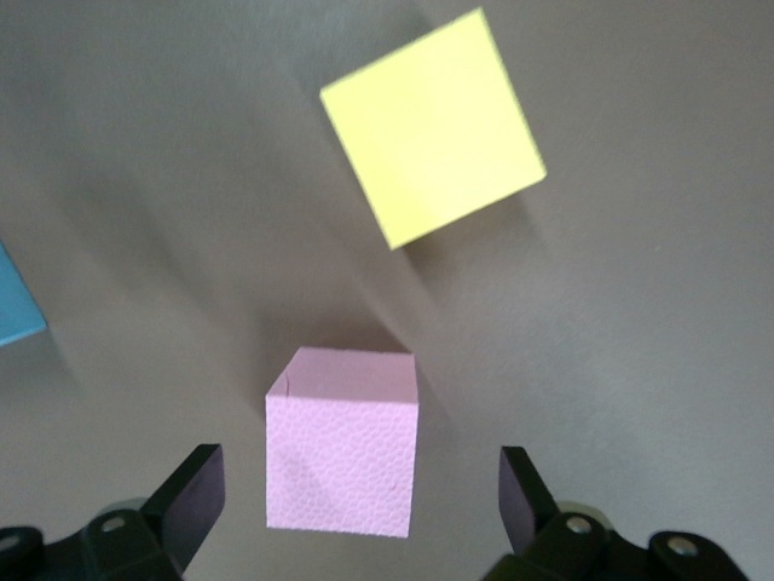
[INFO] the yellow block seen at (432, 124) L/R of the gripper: right
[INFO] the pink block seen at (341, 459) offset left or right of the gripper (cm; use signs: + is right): -0.9
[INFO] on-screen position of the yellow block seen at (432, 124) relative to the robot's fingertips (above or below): above
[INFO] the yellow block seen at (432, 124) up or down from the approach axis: up
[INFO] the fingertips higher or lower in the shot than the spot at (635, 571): higher
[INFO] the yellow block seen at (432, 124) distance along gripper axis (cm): 0.7
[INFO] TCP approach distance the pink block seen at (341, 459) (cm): 2.2
